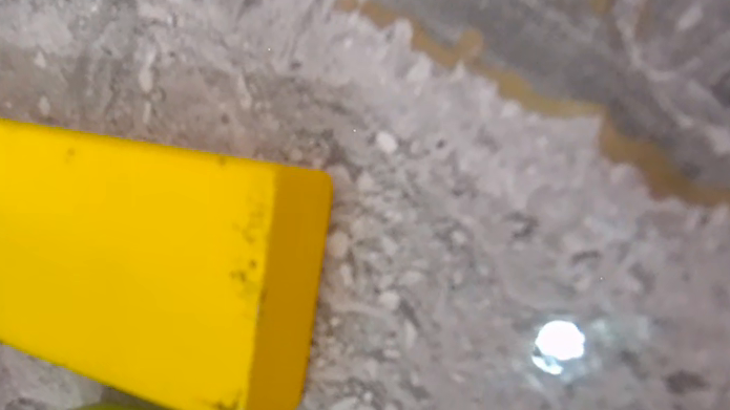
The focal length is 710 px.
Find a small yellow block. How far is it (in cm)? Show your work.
Position in the image: (130, 259)
Endpoints: (40, 356), (77, 132)
Apparent span = √((77 - 40)² + (356 - 132)²) = 227 px
True span ≈ 2.9 cm
Distance = focal length × true span / apparent span = 710 × 2.9 / 227 = 9.1 cm
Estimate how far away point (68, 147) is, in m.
0.092
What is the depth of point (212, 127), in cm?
9.9
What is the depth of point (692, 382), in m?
0.073
